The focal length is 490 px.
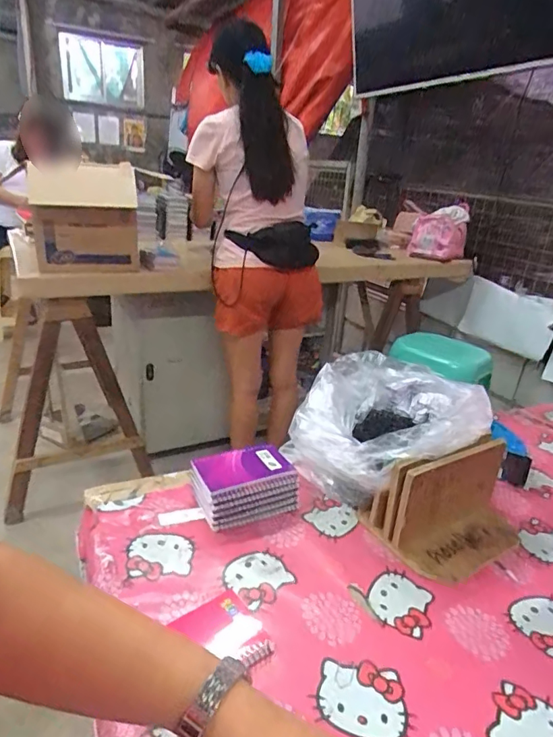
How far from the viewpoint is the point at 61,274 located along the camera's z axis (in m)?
1.39

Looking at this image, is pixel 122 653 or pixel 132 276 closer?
pixel 122 653

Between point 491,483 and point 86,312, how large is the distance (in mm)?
1231

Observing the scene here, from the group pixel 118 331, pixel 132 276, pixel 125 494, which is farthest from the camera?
pixel 118 331

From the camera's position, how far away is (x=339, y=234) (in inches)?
85.95

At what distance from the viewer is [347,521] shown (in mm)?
691

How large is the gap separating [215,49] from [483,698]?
1580 mm

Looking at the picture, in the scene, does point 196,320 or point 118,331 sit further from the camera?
point 118,331

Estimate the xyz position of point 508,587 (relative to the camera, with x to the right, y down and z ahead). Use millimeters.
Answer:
(285, 269, 598)

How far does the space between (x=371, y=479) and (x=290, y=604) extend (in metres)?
0.19

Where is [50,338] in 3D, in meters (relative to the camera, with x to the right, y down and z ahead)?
(-0.673, -0.090, 1.450)

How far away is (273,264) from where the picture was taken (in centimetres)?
147.1

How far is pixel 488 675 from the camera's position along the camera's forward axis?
0.49m

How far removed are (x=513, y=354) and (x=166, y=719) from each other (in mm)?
1930

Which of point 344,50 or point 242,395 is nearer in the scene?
point 242,395

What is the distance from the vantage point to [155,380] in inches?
75.16

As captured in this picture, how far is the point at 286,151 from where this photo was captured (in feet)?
4.94

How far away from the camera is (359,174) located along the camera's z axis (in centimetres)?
270.9

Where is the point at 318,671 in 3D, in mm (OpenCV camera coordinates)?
(42, 300, 481)

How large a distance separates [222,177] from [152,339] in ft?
2.34

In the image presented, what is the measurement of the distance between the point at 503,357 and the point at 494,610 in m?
1.64

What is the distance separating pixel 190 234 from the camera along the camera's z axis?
2059mm

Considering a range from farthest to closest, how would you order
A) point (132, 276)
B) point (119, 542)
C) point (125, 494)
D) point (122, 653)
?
point (132, 276) → point (125, 494) → point (119, 542) → point (122, 653)
